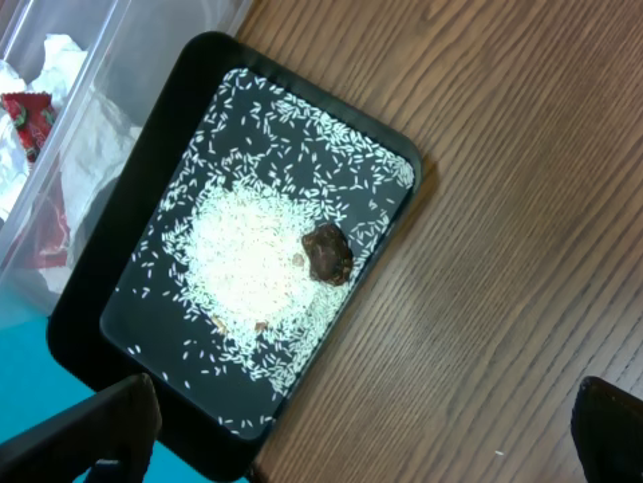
Q: Looking at the image, is the black tray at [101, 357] situated on the gripper's left or right?
[a] right
[b] left
A: b
Q: Need depth of the black tray from the camera.
[a] 72 millimetres
[b] 158 millimetres
[c] 347 millimetres
[d] 760 millimetres
A: c
